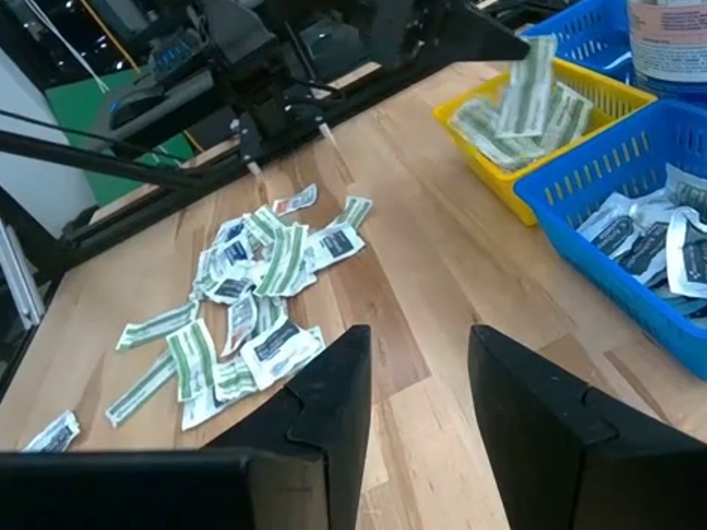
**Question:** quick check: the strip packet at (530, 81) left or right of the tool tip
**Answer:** Pretty sure it's right.

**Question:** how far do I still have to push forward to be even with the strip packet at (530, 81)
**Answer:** Still 30.5 cm.

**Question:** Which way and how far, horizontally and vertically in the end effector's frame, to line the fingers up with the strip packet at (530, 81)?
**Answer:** Move 10.6 cm to the right and 5.3 cm up.

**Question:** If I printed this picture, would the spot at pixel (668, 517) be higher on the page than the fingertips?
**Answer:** No.

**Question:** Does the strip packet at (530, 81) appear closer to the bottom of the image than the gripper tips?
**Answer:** No.

